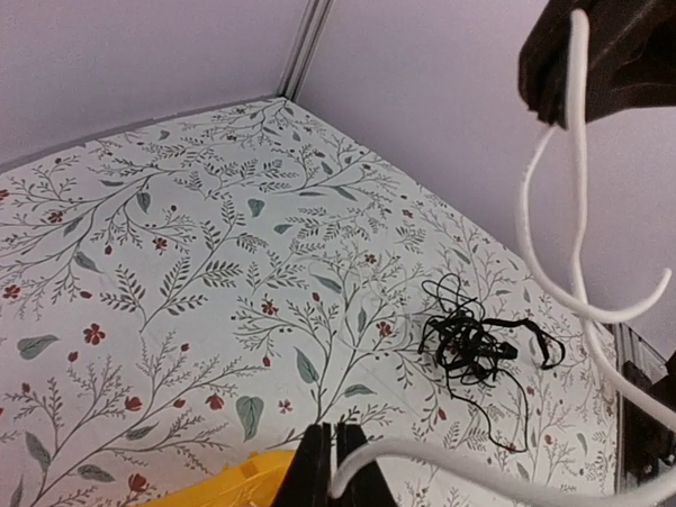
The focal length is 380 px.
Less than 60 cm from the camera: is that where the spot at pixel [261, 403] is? Yep
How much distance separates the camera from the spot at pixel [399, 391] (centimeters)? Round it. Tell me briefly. The range from the camera to the spot at pixel [399, 391] is 30 cm.
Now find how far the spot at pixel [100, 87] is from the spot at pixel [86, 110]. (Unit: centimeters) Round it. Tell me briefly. Going straight from the spot at pixel [86, 110] to the spot at pixel [100, 87] covers 3 cm.
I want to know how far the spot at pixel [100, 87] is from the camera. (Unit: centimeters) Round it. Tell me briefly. Relative to the camera, the spot at pixel [100, 87] sits at a depth of 37 cm.
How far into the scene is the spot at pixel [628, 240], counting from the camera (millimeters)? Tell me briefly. The camera is separated from the spot at pixel [628, 240] by 494 mm.
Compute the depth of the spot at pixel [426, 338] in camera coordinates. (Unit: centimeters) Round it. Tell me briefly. In this image, the depth of the spot at pixel [426, 338] is roughly 35 cm.
